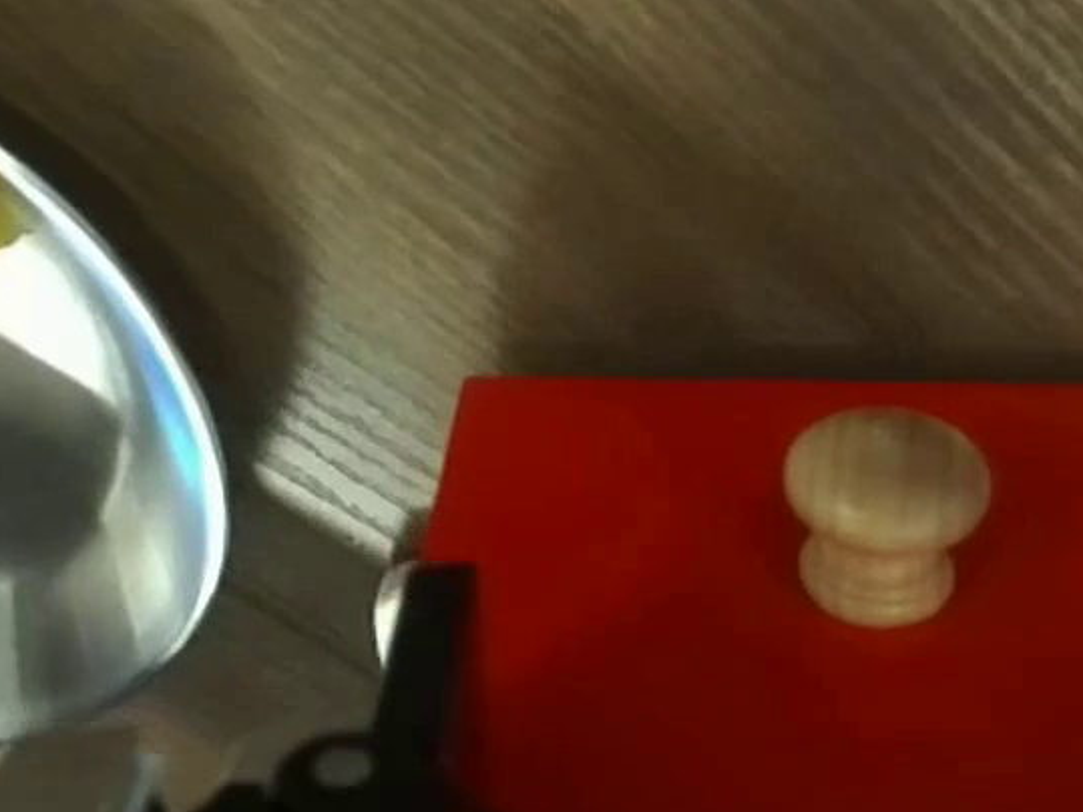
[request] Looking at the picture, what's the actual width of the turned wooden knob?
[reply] Approximately 2.1 centimeters
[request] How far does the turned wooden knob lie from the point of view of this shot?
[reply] Approximately 17.3 centimeters
